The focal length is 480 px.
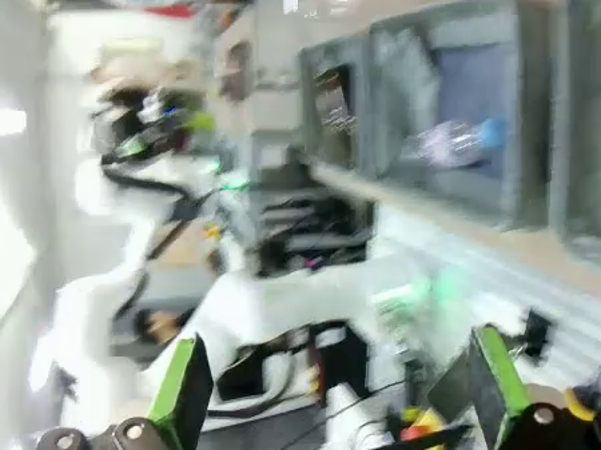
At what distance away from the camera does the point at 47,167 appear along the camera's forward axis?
5.05 meters

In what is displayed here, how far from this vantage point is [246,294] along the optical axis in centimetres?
94.1

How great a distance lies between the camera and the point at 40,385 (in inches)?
150.84

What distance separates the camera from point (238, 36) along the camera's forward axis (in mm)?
2347

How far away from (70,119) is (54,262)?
5.385 ft

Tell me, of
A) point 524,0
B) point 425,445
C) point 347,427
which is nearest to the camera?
point 524,0

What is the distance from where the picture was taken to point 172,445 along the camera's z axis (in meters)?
0.10

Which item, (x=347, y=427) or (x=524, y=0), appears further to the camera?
(x=347, y=427)

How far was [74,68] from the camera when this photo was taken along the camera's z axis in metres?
4.91

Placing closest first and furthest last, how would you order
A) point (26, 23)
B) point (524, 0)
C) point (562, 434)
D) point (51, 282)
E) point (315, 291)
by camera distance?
point (562, 434)
point (524, 0)
point (315, 291)
point (26, 23)
point (51, 282)

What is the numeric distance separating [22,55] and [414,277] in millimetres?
4599

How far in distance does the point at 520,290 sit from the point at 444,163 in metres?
0.26

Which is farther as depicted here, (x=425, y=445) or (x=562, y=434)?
(x=425, y=445)

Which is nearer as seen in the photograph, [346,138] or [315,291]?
[346,138]

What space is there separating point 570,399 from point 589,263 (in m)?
0.34

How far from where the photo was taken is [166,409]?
10.9 centimetres

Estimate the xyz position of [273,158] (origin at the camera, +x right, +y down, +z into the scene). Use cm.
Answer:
(-18.5, -44.5, 318.1)

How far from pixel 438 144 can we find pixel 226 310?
0.58 metres

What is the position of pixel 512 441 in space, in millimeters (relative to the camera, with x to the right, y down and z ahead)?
(44, 46, 87)

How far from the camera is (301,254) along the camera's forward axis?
257.2cm

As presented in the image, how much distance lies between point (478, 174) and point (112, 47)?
5453 mm

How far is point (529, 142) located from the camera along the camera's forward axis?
0.37m

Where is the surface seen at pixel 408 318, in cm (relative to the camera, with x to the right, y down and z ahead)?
(22.2, 19.5, 96.8)
